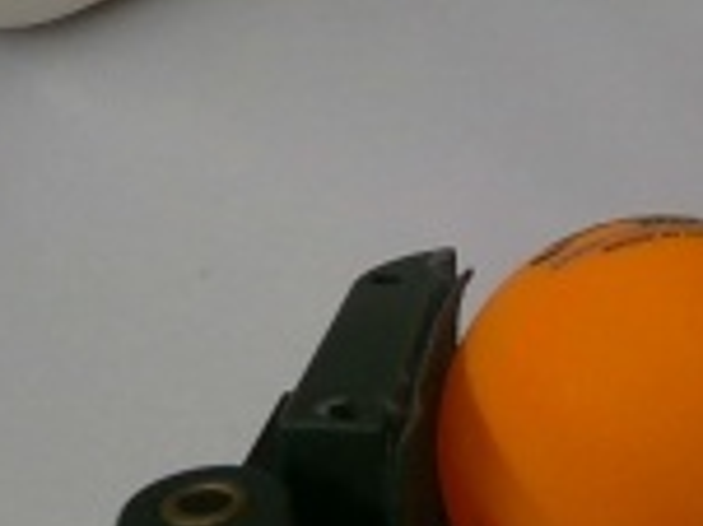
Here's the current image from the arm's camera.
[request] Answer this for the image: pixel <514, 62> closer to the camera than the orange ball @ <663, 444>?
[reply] No
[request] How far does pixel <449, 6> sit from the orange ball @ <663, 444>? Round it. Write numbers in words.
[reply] Fifteen centimetres
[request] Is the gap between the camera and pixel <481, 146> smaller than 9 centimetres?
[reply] No
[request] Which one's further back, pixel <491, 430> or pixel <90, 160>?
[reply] Pixel <90, 160>
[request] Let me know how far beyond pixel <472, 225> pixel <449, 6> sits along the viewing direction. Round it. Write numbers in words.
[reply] Three centimetres
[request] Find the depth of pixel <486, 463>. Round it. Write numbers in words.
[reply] Seven centimetres
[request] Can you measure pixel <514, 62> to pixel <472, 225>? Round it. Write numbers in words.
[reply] Four centimetres
